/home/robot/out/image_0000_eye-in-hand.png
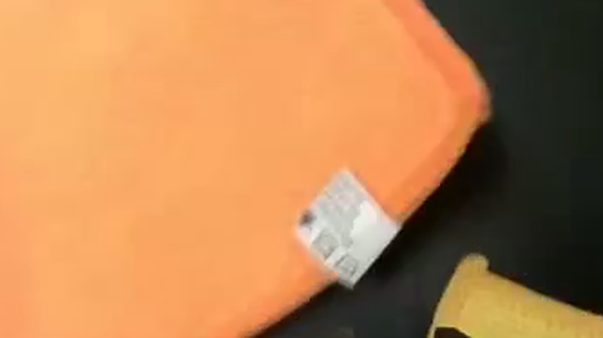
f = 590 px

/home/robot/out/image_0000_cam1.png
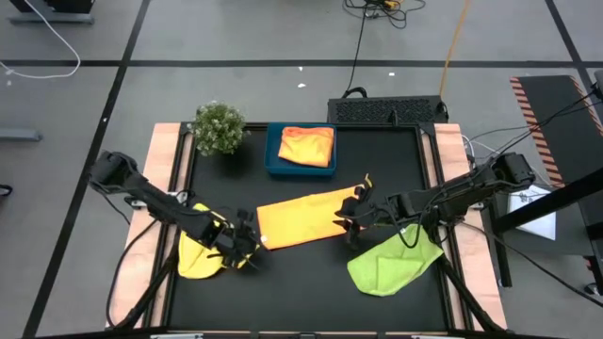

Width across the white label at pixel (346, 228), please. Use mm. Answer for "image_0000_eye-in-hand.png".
21
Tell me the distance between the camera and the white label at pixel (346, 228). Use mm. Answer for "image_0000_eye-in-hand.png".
138
